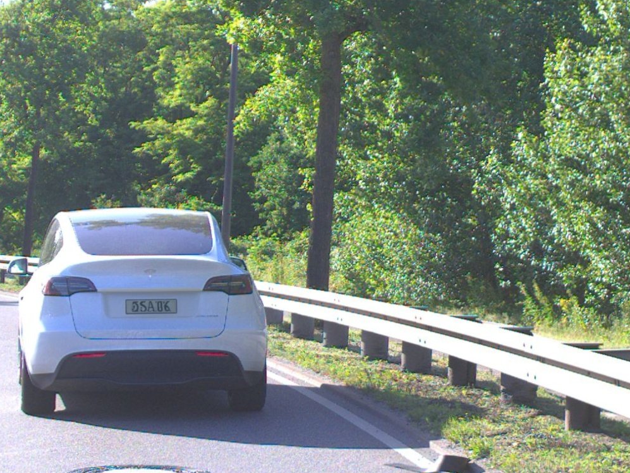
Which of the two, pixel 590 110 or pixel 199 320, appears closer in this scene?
pixel 199 320

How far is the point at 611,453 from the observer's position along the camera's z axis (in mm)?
12806

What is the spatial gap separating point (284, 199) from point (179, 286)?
62862mm

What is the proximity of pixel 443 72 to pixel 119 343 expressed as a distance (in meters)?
12.0

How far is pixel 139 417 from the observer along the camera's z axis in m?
16.7

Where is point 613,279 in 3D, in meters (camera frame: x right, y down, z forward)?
(4.79, 0.69, 34.82)

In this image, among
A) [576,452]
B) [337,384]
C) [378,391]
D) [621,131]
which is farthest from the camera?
[621,131]

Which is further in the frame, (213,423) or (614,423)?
(213,423)

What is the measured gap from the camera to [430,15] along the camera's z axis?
1035 inches

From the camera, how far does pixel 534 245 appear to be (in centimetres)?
3550

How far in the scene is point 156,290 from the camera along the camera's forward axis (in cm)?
1577

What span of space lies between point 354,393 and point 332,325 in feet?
23.4

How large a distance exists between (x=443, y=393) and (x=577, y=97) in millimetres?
17603

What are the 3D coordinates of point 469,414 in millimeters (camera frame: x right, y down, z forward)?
(1111, 1267, 15550)

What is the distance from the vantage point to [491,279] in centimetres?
3682

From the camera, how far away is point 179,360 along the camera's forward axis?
15.8 m

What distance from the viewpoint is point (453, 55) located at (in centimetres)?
2616

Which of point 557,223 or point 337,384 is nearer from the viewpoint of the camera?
point 337,384

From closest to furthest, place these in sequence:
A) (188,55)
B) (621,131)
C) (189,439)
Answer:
(189,439) → (621,131) → (188,55)

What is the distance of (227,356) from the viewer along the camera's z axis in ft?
52.0

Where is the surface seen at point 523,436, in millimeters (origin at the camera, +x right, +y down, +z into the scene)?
(1359, 1295, 14127)

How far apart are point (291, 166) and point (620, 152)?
34.5m

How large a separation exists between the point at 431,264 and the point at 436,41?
12.4 meters
